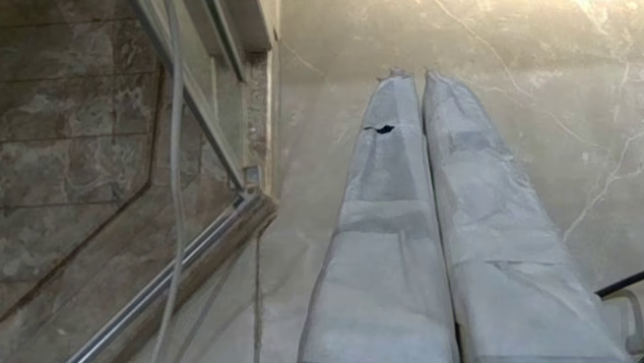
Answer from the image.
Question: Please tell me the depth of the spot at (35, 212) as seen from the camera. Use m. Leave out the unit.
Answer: 0.619

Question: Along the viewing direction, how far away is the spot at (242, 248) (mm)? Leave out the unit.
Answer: 617

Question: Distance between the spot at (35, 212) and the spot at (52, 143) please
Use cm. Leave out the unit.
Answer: 7.0

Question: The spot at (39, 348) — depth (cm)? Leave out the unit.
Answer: 56.8

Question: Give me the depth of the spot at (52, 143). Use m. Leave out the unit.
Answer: 0.648

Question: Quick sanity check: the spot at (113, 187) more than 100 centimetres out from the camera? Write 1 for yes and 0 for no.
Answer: 0

